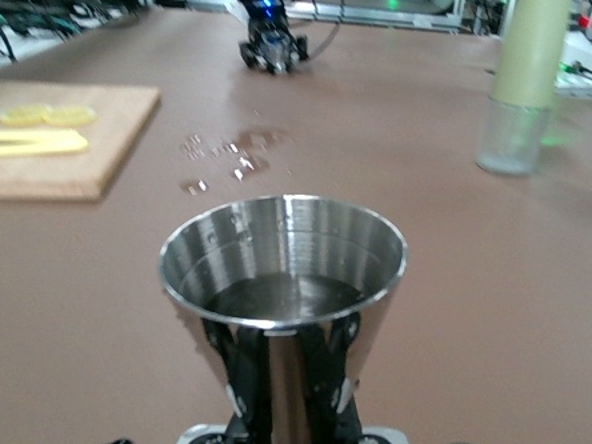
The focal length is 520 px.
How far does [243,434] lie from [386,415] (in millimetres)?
177

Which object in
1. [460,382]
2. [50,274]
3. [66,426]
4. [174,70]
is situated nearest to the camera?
[66,426]

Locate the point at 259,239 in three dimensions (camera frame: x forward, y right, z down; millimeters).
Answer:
(121, -8, 4)

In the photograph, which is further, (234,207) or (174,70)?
(174,70)

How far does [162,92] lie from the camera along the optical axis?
81.9 centimetres

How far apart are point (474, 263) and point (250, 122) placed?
1.320 feet

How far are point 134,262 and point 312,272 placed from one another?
308mm

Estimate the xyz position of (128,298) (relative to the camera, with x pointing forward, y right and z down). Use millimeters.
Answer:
(363, -114, 52)

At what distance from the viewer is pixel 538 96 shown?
55.7 centimetres

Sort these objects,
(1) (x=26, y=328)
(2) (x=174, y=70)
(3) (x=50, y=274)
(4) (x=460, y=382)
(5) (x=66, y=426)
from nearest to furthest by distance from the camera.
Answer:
(5) (x=66, y=426)
(4) (x=460, y=382)
(1) (x=26, y=328)
(3) (x=50, y=274)
(2) (x=174, y=70)

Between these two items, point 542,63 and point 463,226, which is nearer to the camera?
point 463,226

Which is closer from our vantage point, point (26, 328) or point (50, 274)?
point (26, 328)

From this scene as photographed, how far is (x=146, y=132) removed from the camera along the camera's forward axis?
2.144 feet

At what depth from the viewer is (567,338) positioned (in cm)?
34.8

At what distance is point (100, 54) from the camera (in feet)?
3.377

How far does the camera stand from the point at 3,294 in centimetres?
36.0

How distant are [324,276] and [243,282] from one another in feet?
0.061

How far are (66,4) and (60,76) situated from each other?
0.691 m

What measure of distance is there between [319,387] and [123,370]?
0.242 m

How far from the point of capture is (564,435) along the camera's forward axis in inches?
10.81

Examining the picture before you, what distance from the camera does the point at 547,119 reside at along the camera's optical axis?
579 mm

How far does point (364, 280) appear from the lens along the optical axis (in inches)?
4.42

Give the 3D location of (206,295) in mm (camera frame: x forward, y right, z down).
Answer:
(111, -19, 15)
